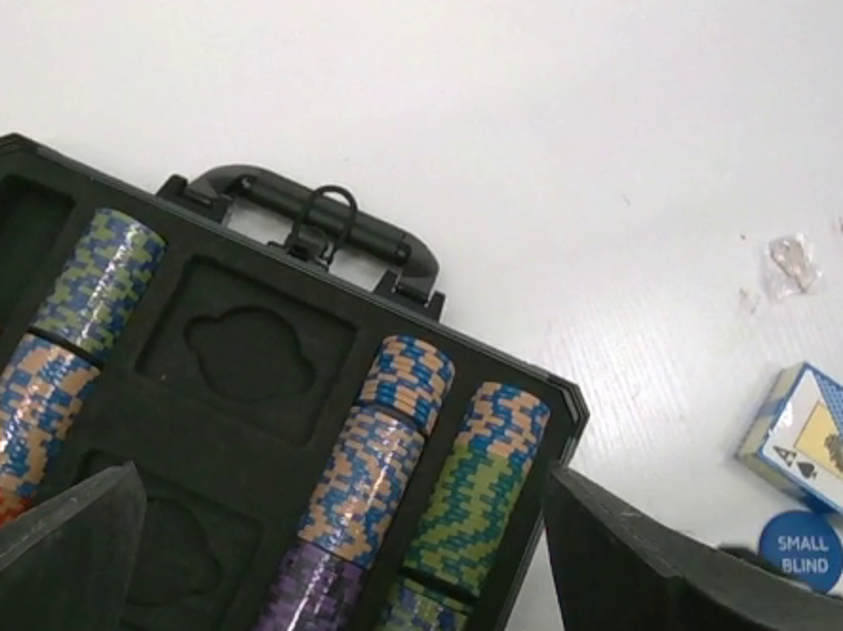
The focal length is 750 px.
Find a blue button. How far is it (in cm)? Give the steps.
Location: (800, 540)
Edges: (767, 525), (841, 567)
Span in pixels = √((841 − 767)² + (567 − 525)²) = 85 px
Real span ≈ 4.8 cm
Depth = focal length × real span ÷ span in pixels = 750 × 4.8 ÷ 85 = 42.4 cm
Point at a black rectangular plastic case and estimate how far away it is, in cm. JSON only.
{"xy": [235, 373], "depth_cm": 37.9}
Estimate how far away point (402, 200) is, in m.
0.44
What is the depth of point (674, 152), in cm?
46.5
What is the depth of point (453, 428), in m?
0.36
